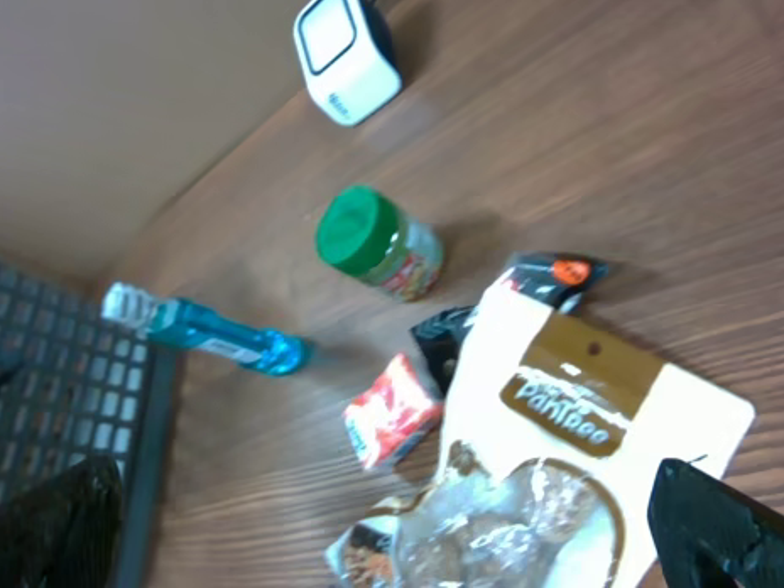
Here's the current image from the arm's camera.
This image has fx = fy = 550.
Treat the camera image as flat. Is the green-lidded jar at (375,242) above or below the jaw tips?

above

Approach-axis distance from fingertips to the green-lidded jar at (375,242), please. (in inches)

11.5

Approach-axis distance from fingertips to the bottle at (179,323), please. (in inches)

12.1

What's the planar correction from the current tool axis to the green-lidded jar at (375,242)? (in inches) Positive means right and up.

[-0.4, -2.5]

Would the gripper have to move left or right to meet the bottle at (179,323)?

left

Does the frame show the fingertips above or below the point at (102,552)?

above

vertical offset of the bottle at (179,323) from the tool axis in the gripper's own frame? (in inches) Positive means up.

-5.4

